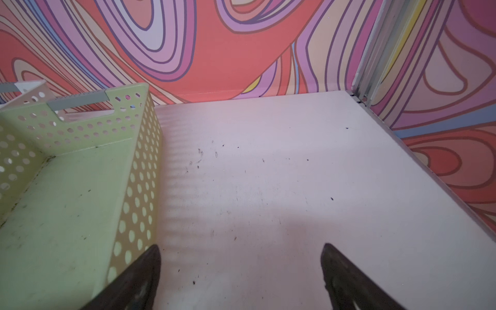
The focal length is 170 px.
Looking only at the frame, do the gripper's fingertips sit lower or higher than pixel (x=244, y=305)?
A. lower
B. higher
B

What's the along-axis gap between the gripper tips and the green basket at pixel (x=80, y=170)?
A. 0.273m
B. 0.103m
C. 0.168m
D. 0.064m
C

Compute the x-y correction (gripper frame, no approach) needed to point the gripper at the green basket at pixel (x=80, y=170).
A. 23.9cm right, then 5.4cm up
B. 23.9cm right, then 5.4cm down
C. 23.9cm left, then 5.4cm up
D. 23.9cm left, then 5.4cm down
D

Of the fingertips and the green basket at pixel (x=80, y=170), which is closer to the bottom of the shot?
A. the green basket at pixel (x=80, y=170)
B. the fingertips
B

